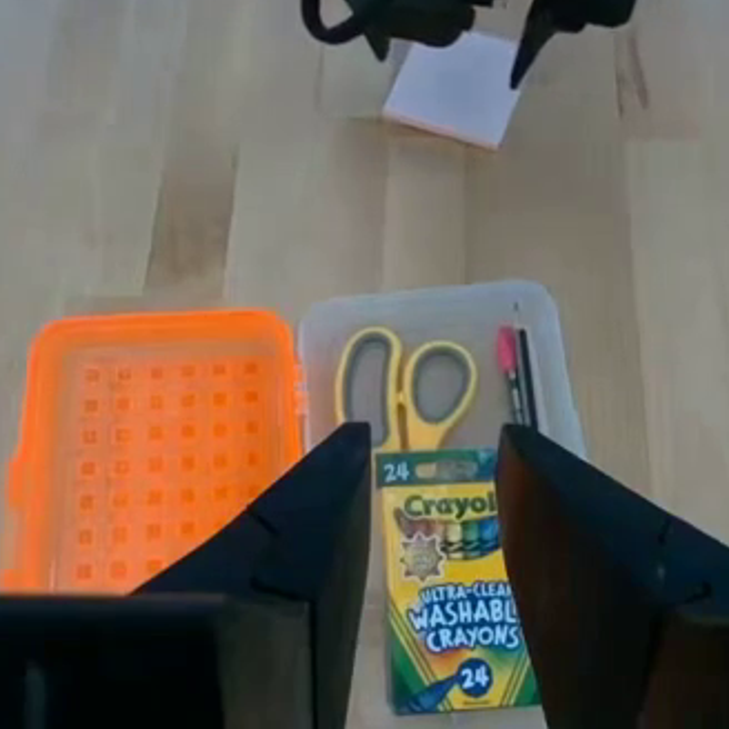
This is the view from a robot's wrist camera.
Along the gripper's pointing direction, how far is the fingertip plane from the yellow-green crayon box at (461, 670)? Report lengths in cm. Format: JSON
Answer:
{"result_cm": 14.4}
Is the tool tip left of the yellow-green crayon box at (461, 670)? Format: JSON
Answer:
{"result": true}
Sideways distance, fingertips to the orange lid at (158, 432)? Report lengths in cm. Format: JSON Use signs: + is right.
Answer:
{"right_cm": -12.3}
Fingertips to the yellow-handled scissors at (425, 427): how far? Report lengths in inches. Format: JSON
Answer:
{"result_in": 10.3}
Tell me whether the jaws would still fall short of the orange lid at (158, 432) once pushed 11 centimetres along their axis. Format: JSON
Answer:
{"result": true}
